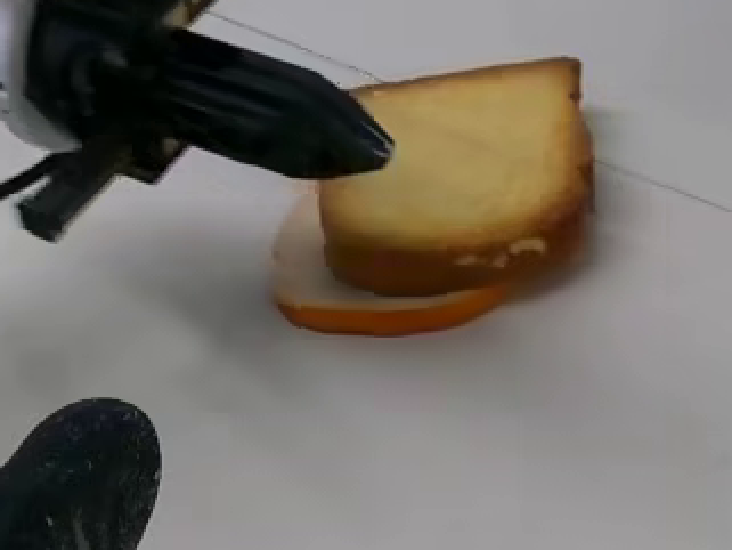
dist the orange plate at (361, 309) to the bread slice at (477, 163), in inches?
3.0

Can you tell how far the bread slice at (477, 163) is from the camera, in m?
0.354

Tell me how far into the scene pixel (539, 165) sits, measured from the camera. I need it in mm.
343

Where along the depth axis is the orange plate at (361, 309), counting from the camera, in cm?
32.9

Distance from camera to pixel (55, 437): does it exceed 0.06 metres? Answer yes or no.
Yes.

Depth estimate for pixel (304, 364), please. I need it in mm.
327

